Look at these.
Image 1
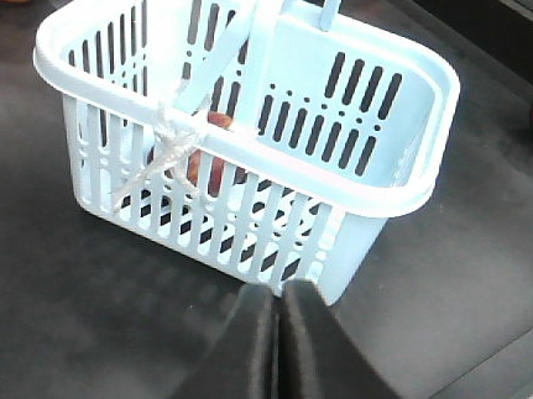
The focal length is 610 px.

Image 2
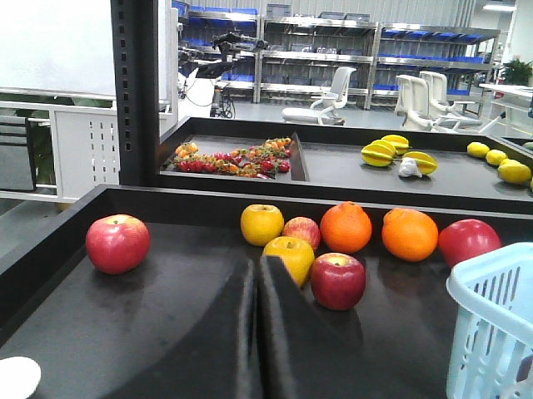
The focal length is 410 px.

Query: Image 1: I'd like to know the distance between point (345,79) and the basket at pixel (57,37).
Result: 23 cm
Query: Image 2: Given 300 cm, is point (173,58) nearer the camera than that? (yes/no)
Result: yes
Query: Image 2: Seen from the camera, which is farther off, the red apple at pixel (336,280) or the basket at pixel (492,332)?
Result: the red apple
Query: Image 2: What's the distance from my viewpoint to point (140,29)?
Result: 78 cm
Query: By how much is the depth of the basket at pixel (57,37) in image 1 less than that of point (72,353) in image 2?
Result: 8 cm
